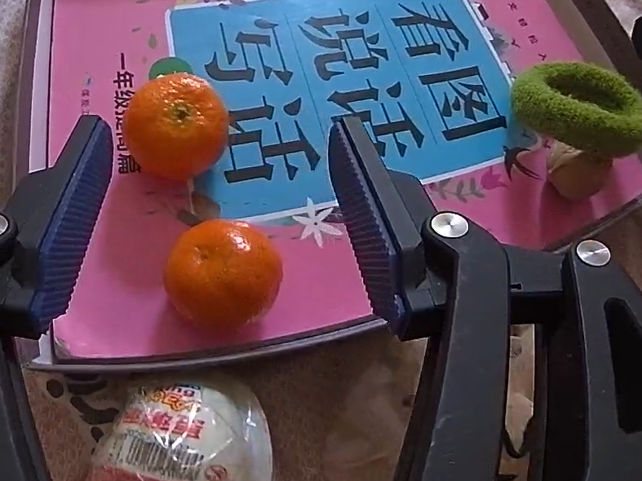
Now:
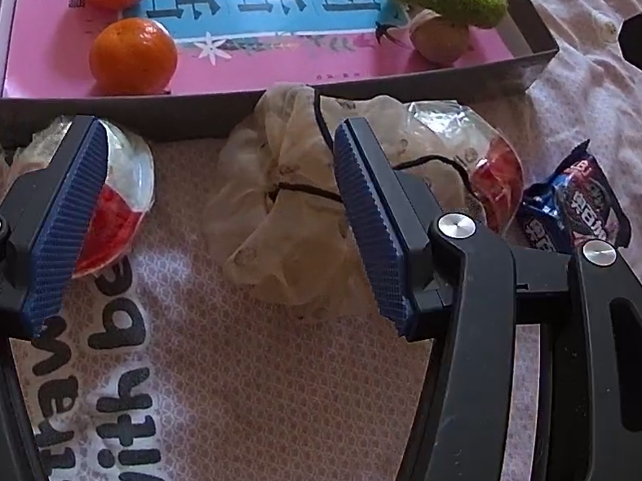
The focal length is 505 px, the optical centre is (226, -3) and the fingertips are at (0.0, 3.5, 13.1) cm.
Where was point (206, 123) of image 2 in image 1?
[324, 349]
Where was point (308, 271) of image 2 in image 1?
out of view
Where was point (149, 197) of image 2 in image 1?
[270, 474]
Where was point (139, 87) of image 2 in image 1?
[237, 328]
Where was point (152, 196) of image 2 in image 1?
[272, 468]
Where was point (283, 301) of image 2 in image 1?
out of view
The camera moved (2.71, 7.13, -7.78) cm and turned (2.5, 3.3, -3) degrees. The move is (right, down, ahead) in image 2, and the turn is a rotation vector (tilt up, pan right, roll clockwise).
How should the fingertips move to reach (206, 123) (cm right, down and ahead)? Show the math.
In image 1: (324, 349)
Lens distortion: too large to triangulate
Estimated depth ~ 21.2 cm
Right of the camera = (x - centre x) * depth / focal length = (206 - 226) * 21.2 / 505 = -0.8 cm
Down from the camera = (y - centre y) * depth / focal length = (123 - (-3)) * 21.2 / 505 = 5.3 cm
From the fingertips = (right, down, depth) - fingertips = (-0.8, 5.3, 21.2) - (0.0, 3.5, 13.1) = (-0.8, 1.8, 8.1) cm
Is that point where the fingertips would close? no
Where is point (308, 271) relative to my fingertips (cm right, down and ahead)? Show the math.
In image 1: out of view, so can't triangulate
Estimated depth ~ 14.0 cm
Right of the camera ~ 2.6 cm
Down from the camera ~ 8.6 cm
From the fingertips = (right, down, depth) - fingertips = (2.6, 8.6, 14.0) - (0.0, 3.5, 13.1) = (2.6, 5.1, 0.9) cm
Is that point where the fingertips would close? no
